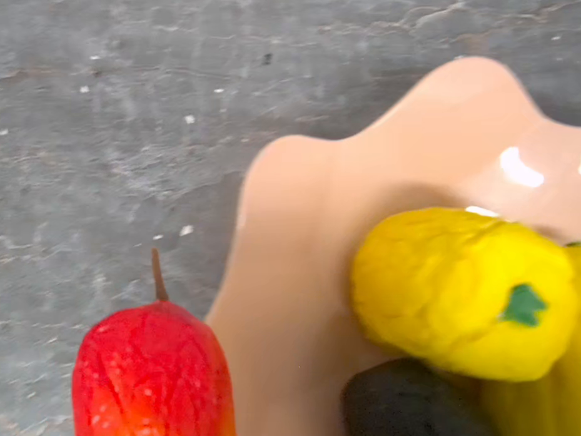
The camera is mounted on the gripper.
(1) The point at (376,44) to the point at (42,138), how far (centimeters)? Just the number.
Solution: 21.7
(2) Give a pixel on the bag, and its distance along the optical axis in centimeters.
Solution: Bag not visible.
